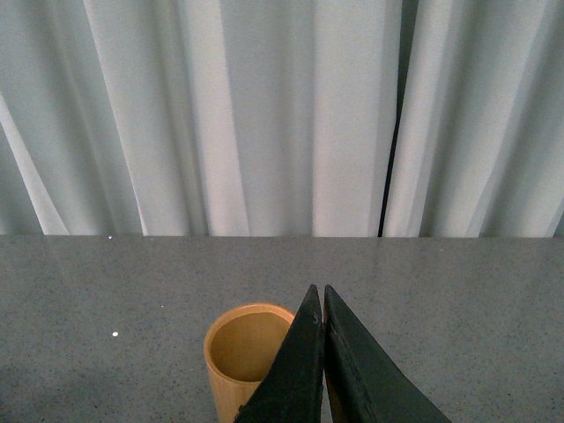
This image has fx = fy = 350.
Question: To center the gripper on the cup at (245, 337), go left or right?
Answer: Left.

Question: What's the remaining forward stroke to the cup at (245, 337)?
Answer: 135 millimetres.

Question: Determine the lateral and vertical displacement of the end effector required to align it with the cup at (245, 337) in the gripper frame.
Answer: 41 millimetres left and 173 millimetres down.

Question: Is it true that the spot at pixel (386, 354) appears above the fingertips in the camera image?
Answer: No.

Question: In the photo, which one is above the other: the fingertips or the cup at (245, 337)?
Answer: The fingertips.

